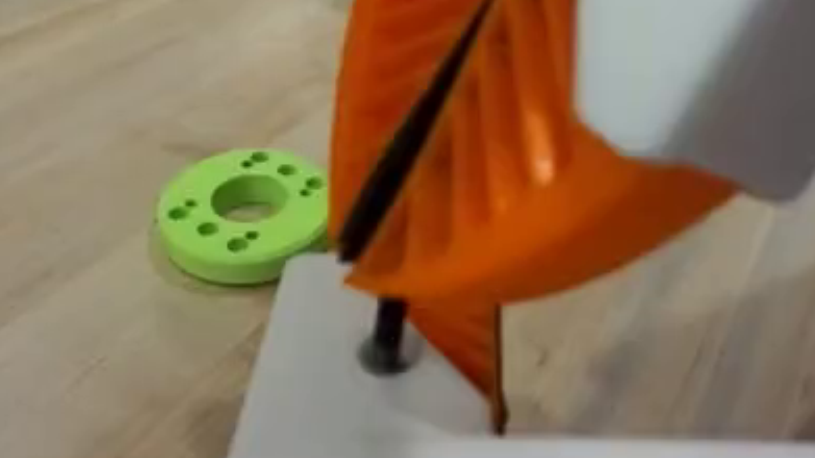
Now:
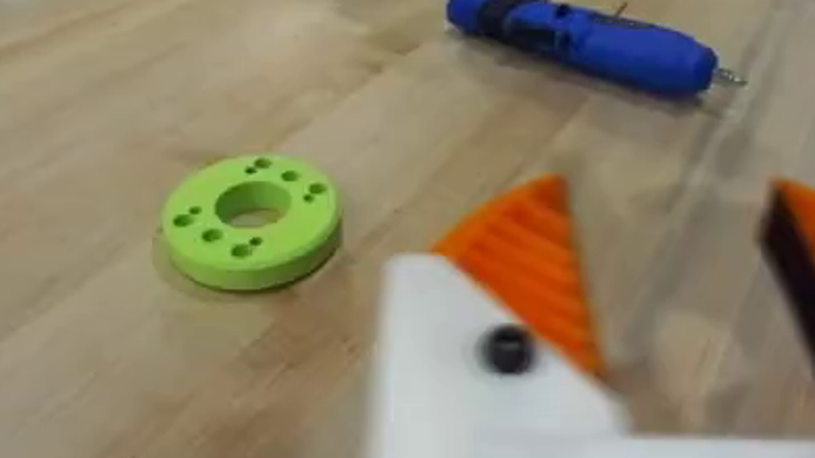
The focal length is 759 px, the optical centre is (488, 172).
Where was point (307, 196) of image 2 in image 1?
[304, 191]
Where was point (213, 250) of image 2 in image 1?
[209, 244]
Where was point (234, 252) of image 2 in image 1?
[230, 246]
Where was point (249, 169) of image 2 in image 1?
[245, 163]
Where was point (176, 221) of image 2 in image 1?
[171, 214]
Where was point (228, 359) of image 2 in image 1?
[223, 352]
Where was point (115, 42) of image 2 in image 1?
[112, 33]
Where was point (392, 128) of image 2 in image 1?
hidden
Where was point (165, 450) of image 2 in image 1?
[159, 444]
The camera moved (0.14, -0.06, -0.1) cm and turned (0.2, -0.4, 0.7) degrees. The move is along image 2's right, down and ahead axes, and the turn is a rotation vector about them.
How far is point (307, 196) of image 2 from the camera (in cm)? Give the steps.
In image 1: (304, 191)
Lens distortion: small
Without the rotation = (304, 191) rotated by (-0.2, 0.4, -0.7) degrees = (310, 196)
Shift in x = 310 - 307 = 3 px, too small to triangulate
Depth by eye ≈ 40.4 cm
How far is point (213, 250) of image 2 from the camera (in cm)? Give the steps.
In image 1: (209, 244)
Lens distortion: small
Without the rotation = (209, 244) rotated by (-0.2, 0.4, -0.7) degrees = (216, 250)
Shift in x = 216 - 213 = 3 px, too small to triangulate
Depth by eye ≈ 36.6 cm
